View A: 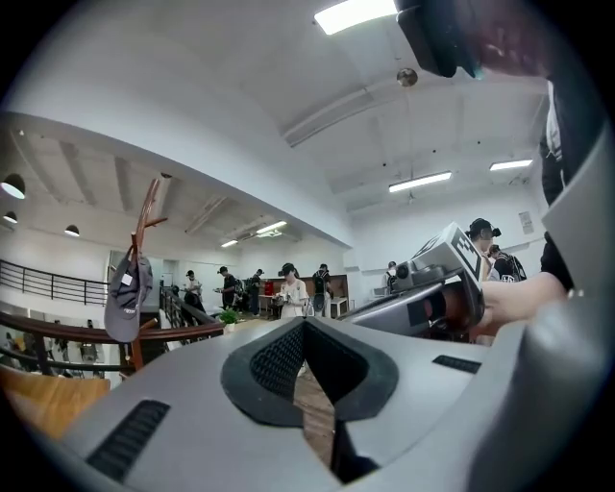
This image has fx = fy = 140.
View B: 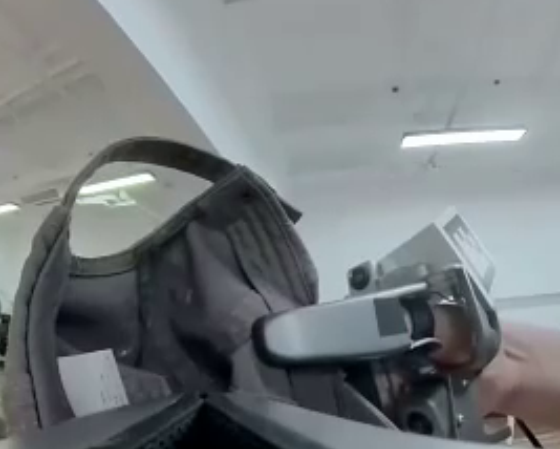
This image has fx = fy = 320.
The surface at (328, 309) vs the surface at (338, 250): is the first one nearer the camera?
yes
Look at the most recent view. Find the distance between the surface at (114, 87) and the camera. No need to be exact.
3 feet
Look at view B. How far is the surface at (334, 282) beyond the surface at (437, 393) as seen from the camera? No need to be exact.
13 feet
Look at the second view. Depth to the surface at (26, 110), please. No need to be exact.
9 feet
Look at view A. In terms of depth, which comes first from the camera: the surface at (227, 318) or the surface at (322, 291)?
the surface at (227, 318)
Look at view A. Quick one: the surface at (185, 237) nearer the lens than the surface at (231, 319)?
no
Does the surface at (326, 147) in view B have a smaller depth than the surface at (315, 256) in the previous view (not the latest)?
yes
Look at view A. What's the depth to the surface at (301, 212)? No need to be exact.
7 feet
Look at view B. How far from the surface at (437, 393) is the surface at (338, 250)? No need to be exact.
13 feet
